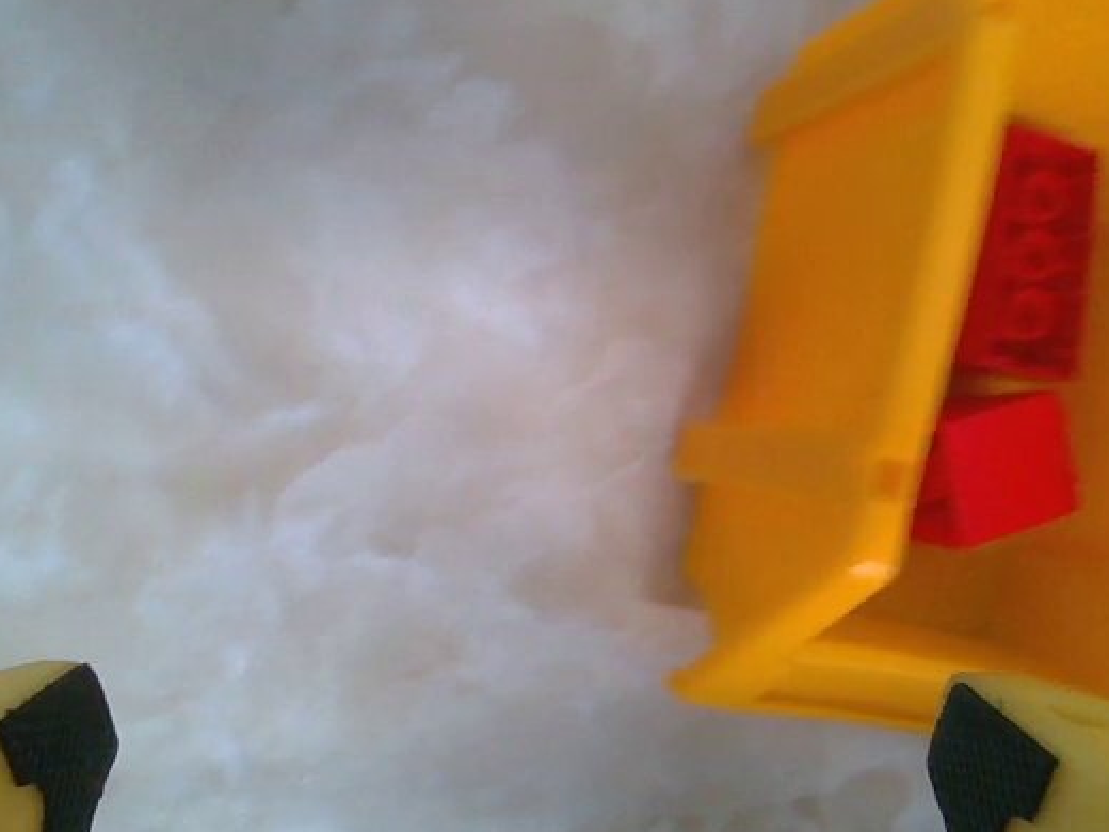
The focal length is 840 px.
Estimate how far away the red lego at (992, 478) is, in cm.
21.0
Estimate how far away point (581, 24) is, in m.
0.21
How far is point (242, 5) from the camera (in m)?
0.19
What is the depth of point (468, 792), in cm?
20.4
